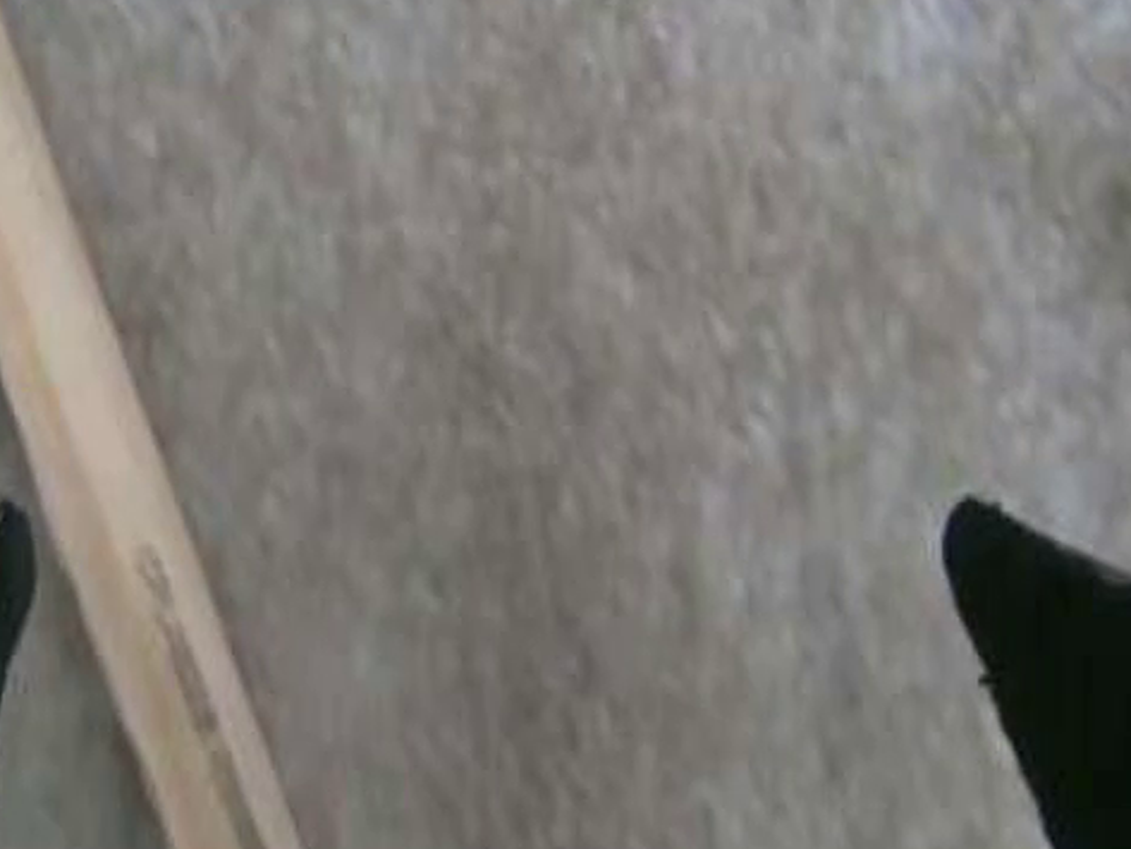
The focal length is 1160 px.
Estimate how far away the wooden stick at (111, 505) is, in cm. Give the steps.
Real size ≈ 1.5 cm
Endpoints: (52, 527), (167, 486)
Size in the image = √((167 - 52)² + (527 - 486)²) = 122 px
Depth = focal length × real size / size in the image = 1160 × 1.5 / 122 = 14.3 cm
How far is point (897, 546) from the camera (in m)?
0.172
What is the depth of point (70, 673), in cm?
14.9
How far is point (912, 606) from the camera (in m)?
0.171
